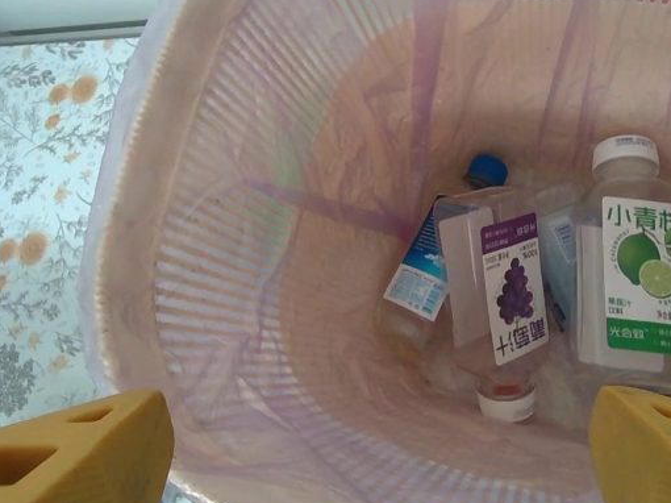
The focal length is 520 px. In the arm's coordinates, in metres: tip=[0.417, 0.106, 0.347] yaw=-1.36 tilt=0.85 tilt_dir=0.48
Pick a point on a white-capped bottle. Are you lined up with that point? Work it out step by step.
White-capped bottle: at (637, 337)
Going straight down, the gripper lands at: (501, 412)
Error right in the image ≈ 0.083 m
Error up in the image ≈ 0.039 m
Image right, in the arm's axes = (cos(yaw), sin(yaw)) = (cos(-1.36), sin(-1.36)) = (0.209, -0.978)
Image up, in the arm's axes = (-sin(yaw), cos(yaw)) = (0.978, 0.209)
Move = error right · image right + error up · image up = 0.083 · (0.209, -0.978) + 0.039 · (0.978, 0.209) = (0.055, -0.073) m
New position = tip + move = (0.417, 0.106) + (0.055, -0.073) = (0.472, 0.033) m
Distance to move = √(0.055² + (-0.073)²) = 0.091 m
Lined up (within 0.02 m)? 0.091 ≥ 0.02, so no
